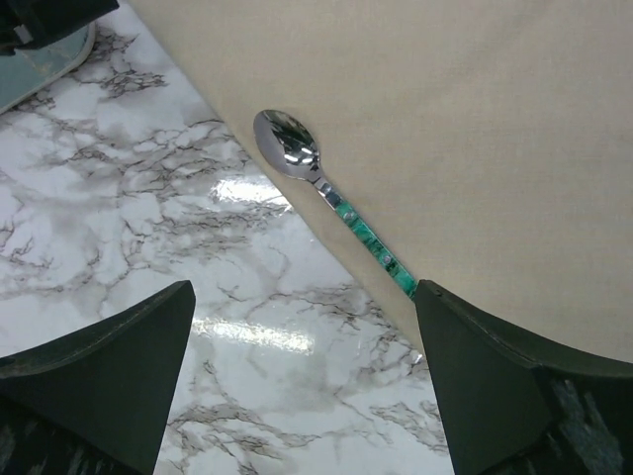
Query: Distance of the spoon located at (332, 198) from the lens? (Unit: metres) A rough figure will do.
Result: 0.33 metres
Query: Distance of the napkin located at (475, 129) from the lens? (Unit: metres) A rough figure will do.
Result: 0.30 metres
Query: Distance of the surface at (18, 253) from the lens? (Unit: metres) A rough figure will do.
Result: 0.39 metres
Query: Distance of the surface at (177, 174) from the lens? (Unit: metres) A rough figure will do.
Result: 0.36 metres
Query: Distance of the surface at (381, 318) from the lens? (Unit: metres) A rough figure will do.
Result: 0.32 metres
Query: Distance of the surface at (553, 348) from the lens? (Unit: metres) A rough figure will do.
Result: 0.08 metres
